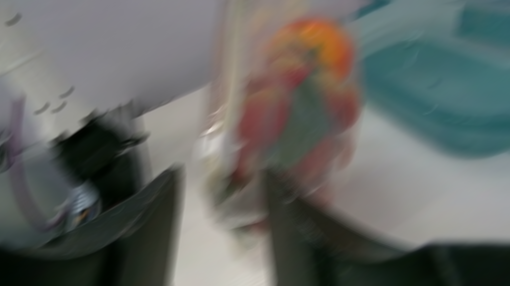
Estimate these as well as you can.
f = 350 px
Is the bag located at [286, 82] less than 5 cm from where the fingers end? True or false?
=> False.
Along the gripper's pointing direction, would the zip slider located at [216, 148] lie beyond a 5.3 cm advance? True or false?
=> False.
